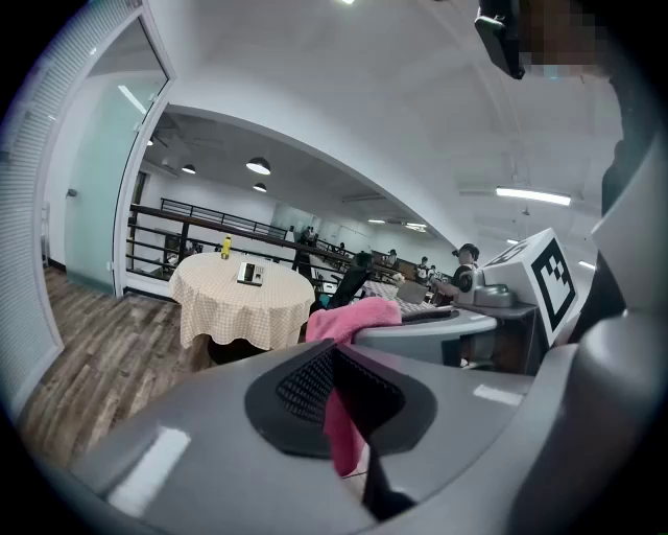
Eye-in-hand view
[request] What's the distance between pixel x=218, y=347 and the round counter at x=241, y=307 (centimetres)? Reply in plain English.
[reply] About 89.5 centimeters.
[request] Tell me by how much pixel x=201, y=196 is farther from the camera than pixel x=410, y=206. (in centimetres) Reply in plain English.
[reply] 260.6 centimeters more distance.
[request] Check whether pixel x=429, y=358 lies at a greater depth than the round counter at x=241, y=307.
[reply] No
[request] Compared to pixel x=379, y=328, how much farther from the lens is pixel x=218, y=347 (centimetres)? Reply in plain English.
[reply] by 102.7 centimeters
